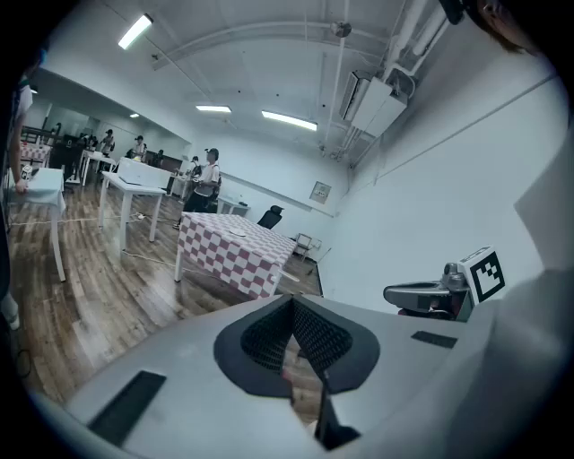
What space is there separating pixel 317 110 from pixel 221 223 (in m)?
2.920

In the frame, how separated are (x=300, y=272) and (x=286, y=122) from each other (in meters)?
3.690

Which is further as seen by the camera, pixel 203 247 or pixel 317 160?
pixel 317 160

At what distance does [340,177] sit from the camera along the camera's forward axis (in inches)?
141.77

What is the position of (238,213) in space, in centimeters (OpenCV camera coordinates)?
(-158.8, -48.3, 399.8)

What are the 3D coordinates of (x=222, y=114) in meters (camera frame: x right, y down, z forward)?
(-2.054, -3.546, 3.161)

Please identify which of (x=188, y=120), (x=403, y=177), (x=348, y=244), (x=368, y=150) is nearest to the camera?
(x=403, y=177)

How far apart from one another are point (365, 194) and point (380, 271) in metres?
1.573

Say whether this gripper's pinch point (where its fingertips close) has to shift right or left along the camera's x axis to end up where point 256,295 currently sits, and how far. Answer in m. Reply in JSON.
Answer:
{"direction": "left", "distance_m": 0.254}

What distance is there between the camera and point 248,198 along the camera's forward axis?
392.3 cm

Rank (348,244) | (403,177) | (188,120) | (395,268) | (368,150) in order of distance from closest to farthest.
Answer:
(395,268), (403,177), (348,244), (368,150), (188,120)

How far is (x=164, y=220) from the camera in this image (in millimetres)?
2172

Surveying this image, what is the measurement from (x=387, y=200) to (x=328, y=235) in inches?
90.20

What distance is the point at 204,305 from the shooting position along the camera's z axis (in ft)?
3.480

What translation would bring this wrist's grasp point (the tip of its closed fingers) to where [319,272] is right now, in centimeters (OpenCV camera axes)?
(66.6, 91.1, 283.7)

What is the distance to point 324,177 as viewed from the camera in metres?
3.650

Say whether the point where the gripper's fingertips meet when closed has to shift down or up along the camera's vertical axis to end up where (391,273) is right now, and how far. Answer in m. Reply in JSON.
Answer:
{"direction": "down", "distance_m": 0.300}

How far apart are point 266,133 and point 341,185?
272.0 centimetres

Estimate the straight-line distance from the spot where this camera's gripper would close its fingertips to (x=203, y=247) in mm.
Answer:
1138

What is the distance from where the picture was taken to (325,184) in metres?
3.667

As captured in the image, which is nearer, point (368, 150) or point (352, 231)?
point (352, 231)

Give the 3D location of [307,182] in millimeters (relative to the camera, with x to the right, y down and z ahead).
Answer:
(491, -1337, 3707)

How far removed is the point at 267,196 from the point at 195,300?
10.722 ft

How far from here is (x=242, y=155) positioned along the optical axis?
147.98 inches

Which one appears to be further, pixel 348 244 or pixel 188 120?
pixel 188 120

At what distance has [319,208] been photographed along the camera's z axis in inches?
147.83

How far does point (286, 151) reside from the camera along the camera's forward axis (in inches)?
143.48
